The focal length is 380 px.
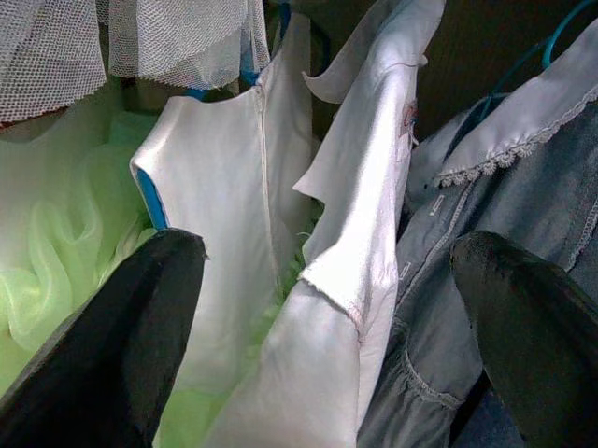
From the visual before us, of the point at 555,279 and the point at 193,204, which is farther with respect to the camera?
the point at 193,204

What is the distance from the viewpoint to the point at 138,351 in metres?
0.06

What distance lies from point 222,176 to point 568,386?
25.4cm

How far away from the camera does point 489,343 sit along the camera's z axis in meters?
0.09

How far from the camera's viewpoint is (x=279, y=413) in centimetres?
12.1

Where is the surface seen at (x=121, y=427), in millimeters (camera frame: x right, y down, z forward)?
(-29, 34, 61)

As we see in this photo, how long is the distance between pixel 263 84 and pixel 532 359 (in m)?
0.31

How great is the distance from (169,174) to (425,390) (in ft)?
0.87

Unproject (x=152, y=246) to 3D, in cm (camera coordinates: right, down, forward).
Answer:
(-3.2, 0.6, 8.1)

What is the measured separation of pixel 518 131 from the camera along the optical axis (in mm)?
244

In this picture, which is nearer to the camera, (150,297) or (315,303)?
(150,297)

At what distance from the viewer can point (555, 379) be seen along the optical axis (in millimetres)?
64

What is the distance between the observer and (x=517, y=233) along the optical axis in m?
0.26

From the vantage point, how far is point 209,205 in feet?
0.89

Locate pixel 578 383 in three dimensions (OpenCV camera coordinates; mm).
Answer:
(43, 25, 59)

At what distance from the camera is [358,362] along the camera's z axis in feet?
0.40

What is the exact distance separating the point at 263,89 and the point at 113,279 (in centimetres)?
29.2

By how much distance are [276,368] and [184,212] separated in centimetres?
14.4

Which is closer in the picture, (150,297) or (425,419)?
(150,297)

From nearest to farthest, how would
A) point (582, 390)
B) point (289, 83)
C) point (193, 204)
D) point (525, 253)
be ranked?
point (582, 390), point (525, 253), point (193, 204), point (289, 83)

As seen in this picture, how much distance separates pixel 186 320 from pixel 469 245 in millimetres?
73

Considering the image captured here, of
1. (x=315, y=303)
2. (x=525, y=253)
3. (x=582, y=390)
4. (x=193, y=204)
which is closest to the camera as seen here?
(x=582, y=390)

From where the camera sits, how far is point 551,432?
0.07m
